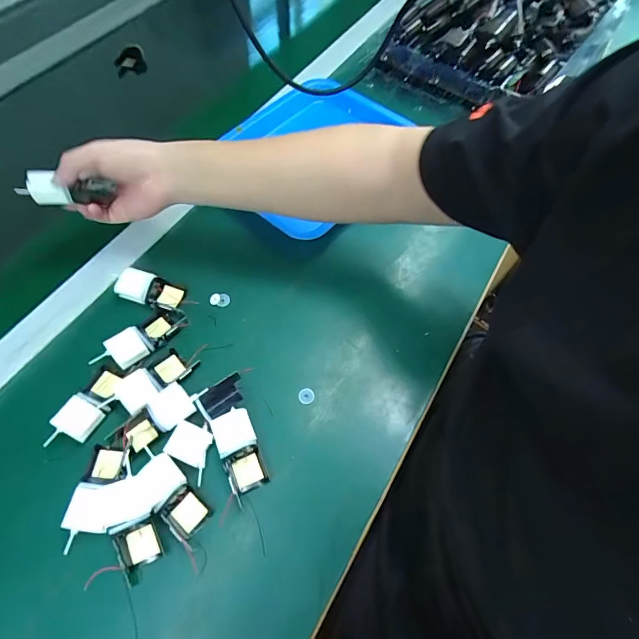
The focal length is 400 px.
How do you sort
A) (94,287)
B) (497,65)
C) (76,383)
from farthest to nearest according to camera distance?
(497,65) > (94,287) > (76,383)

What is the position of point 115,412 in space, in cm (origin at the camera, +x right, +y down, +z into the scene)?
(-21.1, 9.6, 41.4)

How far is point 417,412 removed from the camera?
426 mm

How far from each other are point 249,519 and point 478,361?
258 mm

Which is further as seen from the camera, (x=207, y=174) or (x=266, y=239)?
(x=266, y=239)

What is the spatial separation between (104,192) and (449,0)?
24.89 inches

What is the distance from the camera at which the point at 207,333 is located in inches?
17.88

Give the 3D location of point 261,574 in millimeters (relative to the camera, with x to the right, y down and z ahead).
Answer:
(-52, 230, 360)

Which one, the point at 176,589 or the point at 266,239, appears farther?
the point at 266,239

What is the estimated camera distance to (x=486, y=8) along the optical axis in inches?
25.38

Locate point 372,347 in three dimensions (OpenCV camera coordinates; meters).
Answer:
(0.061, 0.032, 0.460)

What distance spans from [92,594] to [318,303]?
1.152 feet

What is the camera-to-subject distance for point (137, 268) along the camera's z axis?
491mm

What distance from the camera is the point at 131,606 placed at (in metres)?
0.338

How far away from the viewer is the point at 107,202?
0.475 metres

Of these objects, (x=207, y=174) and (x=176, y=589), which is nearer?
(x=176, y=589)

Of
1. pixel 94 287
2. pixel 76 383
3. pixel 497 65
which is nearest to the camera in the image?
pixel 76 383

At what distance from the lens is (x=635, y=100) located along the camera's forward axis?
222mm

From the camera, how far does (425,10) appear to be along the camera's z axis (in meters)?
0.664

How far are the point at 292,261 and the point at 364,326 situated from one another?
128 millimetres

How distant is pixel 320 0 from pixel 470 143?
2.674m

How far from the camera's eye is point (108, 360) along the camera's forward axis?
17.04 inches

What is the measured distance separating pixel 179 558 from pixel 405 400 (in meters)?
0.262
